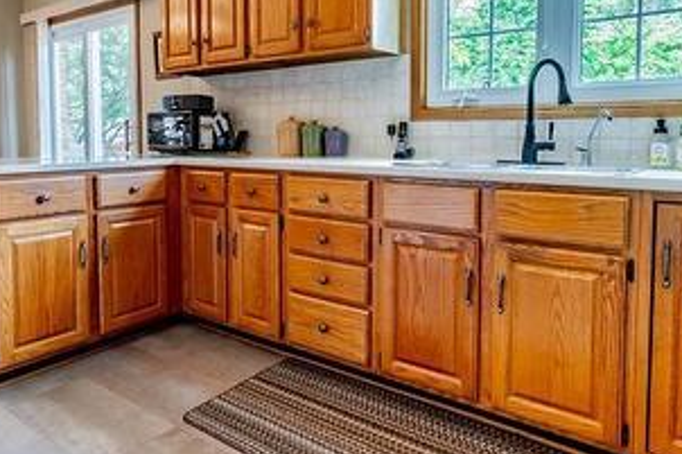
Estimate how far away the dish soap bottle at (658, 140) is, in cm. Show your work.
Edge pixels: (660, 117), (660, 168)
Physical size ≈ 18.0 cm
Size in the image = 168 - 117 = 51 px
Focal length ≈ 520 px
Distance = focal length * physical size / size in the image = 520 * 18.0 / 51 = 183.5 cm
